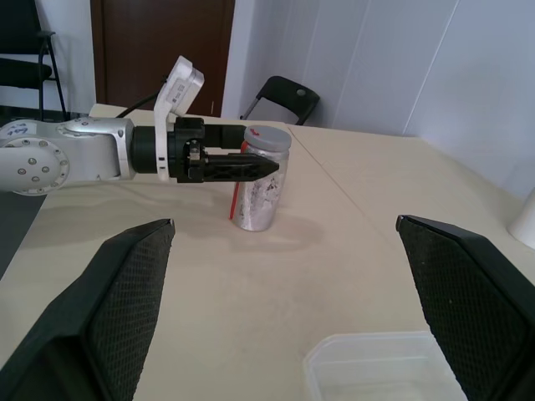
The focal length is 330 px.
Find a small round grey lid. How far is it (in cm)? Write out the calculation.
Pixel: (266, 138)
Edges: (244, 134), (290, 143)
Size in pixels = sqrt((290 - 244)^2 + (143 - 134)^2) = 47 px
Actual size: about 4.8 cm
Distance from the camera = focal length * actual size / size in pixels = 330 * 4.8 / 47 = 33.7 cm
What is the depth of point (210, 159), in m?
0.304
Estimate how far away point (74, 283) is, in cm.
6.5
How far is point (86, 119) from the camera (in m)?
0.293
